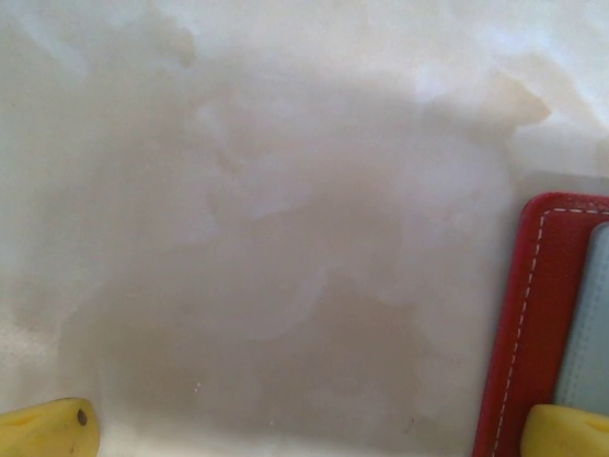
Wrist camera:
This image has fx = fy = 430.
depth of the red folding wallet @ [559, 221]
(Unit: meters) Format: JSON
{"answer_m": 0.086}
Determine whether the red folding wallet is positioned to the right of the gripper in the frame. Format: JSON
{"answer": true}
